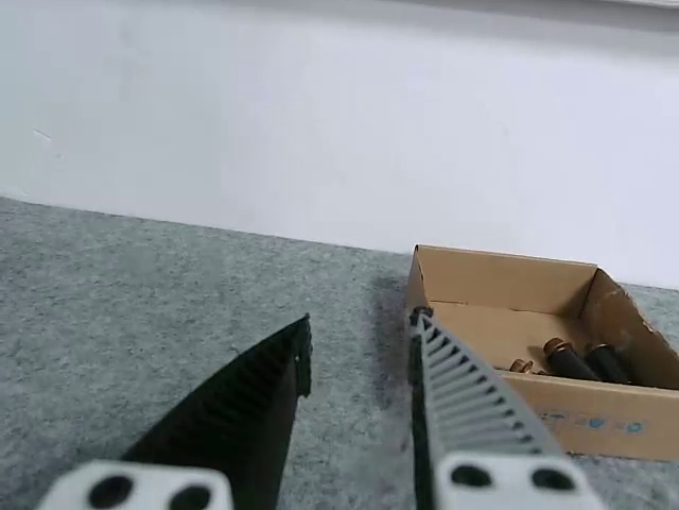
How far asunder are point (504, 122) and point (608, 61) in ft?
0.29

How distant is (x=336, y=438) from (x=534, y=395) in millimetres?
109

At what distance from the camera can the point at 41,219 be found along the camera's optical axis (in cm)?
46.5

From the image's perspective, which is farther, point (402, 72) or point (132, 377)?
point (402, 72)

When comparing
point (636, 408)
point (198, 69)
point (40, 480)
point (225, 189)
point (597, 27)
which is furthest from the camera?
point (225, 189)

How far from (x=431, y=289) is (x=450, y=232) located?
0.09m

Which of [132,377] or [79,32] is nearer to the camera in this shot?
[132,377]

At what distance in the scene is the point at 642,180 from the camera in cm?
42.5

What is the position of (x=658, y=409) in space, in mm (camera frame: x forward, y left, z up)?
(258, -171, -83)

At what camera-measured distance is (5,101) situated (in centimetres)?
45.1

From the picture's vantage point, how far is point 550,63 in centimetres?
39.1

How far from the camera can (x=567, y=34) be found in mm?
381

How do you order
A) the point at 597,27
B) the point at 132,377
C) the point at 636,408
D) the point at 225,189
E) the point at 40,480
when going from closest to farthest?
the point at 40,480
the point at 636,408
the point at 132,377
the point at 597,27
the point at 225,189

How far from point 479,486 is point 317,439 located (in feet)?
0.67

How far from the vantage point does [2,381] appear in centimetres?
28.1

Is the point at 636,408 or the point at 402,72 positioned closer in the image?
the point at 636,408

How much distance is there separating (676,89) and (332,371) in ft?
1.17

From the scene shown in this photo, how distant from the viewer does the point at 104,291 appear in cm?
37.2

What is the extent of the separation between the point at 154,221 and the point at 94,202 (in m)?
0.07

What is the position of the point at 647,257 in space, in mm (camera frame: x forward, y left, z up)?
(457, -292, -3)

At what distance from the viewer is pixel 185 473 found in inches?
2.96

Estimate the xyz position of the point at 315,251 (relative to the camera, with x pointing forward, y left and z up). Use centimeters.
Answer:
(46.4, 2.4, 0.3)

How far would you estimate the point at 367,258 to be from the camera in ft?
1.51
